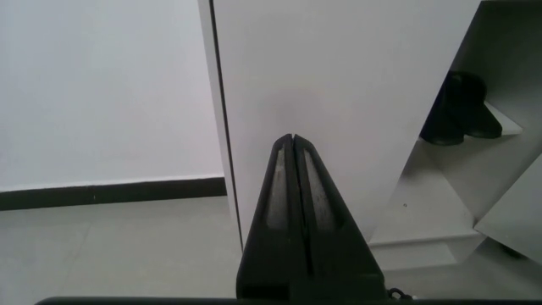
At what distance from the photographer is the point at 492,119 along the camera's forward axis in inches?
15.65

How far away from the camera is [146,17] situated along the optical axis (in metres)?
0.418

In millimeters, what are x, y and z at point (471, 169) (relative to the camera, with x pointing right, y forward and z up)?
(367, 501, -26)

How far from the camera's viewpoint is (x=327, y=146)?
295 millimetres

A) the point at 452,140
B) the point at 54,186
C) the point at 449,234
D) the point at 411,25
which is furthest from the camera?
the point at 54,186

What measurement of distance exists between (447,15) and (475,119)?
0.245 m

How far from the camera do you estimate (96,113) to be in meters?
0.515

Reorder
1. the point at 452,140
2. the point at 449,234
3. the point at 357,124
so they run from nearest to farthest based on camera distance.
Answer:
the point at 357,124 < the point at 452,140 < the point at 449,234

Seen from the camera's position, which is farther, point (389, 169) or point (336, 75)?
point (389, 169)

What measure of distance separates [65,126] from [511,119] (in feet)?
2.516

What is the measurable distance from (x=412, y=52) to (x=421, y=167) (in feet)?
1.408

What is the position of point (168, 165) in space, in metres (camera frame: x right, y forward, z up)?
(-0.223, 0.615, -0.022)

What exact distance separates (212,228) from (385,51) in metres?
0.514

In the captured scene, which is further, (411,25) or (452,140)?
(452,140)

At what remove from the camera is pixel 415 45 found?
0.231 meters

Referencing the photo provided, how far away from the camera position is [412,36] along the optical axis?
0.740 ft

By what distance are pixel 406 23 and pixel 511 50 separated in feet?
1.086

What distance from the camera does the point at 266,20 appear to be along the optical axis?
202 mm

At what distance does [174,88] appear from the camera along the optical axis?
1.627 ft

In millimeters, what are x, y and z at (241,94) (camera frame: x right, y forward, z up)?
(-24, 238, 52)

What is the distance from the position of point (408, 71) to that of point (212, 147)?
426mm

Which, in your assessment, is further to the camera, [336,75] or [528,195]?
[528,195]

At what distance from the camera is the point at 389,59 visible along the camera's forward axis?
0.236m
